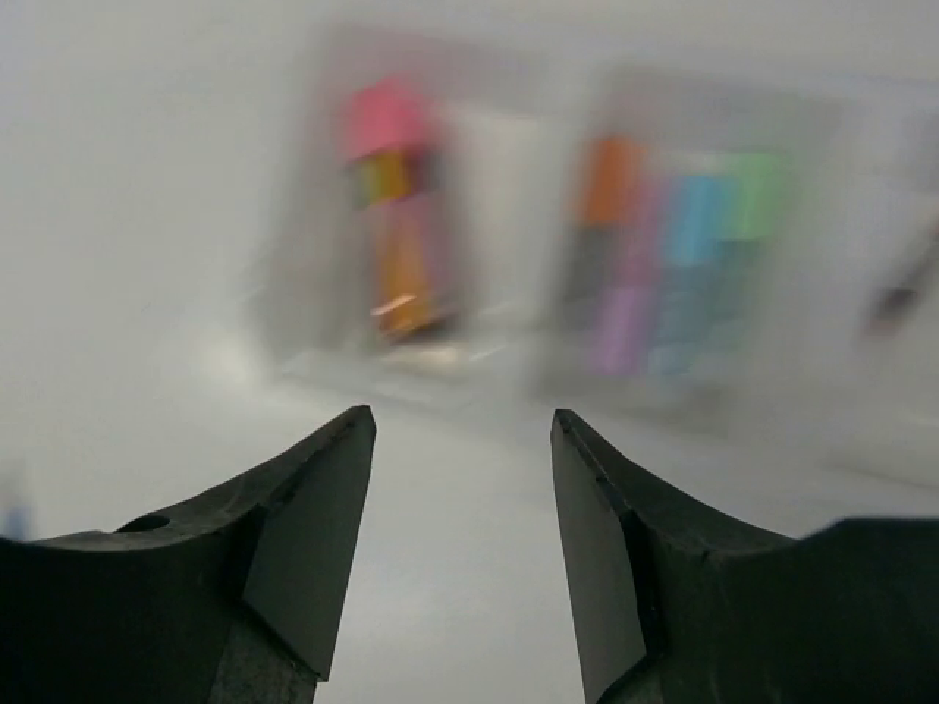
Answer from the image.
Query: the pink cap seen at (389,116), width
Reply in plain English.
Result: Probably around 1.3 inches.
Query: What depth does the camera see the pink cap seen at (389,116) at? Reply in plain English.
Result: I'd estimate 10.9 inches.
